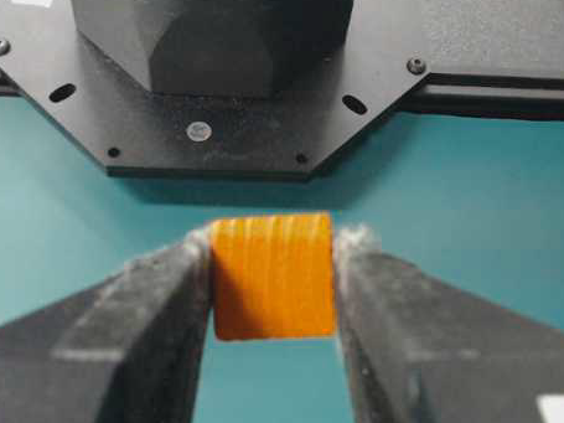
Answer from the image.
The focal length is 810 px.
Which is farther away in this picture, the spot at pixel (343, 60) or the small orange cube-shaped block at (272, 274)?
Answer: The spot at pixel (343, 60)
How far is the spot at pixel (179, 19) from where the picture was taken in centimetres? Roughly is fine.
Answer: Approx. 31 centimeters
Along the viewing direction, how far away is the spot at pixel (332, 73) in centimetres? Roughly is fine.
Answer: Approx. 37 centimeters
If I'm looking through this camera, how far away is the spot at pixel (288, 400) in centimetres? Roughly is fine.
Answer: Approx. 30 centimeters
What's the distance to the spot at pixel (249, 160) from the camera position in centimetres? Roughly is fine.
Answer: Approx. 34 centimeters
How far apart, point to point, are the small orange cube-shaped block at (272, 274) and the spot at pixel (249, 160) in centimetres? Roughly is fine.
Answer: Approx. 20 centimeters
